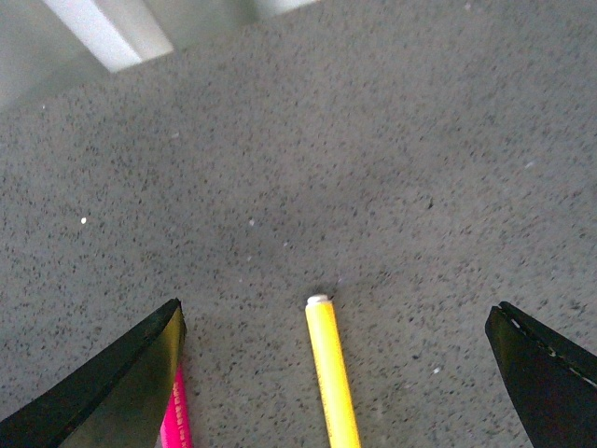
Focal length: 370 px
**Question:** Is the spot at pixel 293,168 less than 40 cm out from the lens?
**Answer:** Yep

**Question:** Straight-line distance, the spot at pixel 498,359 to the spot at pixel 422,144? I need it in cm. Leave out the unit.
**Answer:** 16.8

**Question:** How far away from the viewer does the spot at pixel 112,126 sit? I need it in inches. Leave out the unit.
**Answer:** 10.7

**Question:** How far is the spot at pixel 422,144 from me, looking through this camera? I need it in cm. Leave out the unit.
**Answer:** 23.6

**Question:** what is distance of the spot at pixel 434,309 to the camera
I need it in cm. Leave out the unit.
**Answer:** 20.9

